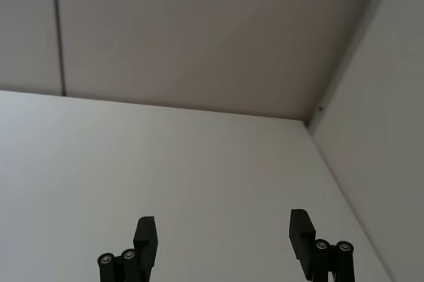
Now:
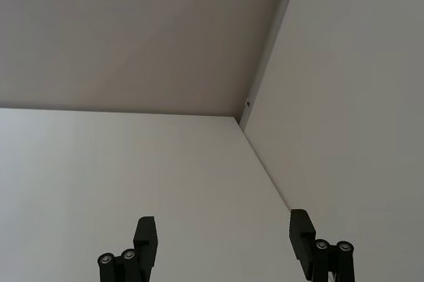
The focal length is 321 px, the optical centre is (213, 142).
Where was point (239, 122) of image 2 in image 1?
[307, 127]
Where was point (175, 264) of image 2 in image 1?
[244, 268]
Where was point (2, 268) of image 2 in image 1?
[86, 252]
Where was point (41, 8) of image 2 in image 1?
[130, 4]
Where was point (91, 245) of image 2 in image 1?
[165, 240]
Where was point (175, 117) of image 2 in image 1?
[243, 116]
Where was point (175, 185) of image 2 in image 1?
[244, 186]
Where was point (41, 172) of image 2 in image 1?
[119, 162]
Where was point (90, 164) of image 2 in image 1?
[163, 159]
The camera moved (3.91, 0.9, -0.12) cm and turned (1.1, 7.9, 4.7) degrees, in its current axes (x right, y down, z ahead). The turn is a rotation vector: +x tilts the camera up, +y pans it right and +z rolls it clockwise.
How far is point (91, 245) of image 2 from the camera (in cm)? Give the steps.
In image 1: (165, 240)
Lens distortion: small
With the camera's turn undone = (165, 240) rotated by (-1.1, -7.9, -4.7) degrees = (127, 255)
Disparity in x = 127 - 91 = 36 px
Pixels from centre = 127 - 213 = -86 px
Depth = (focal length * move right - pixels from centre * move ahead) / disparity = (321 * 3.91 - (-86) * (-0.12)) / 36 = (1255.11 - 10.32) / 36 = 1244.79 / 36 = 34.6 cm
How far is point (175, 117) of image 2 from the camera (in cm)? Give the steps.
In image 1: (243, 116)
Lens distortion: small
With the camera's turn undone = (243, 116) rotated by (-1.1, -7.9, -4.7) degrees = (197, 122)
Disparity in x = 197 - 175 = 22 px
Pixels from centre = 197 - 213 = -16 px
Depth = (focal length * move right - pixels from centre * move ahead) / disparity = (321 * 3.91 - (-16) * (-0.12)) / 22 = (1255.11 - 1.92) / 22 = 1253.19 / 22 = 57.0 cm
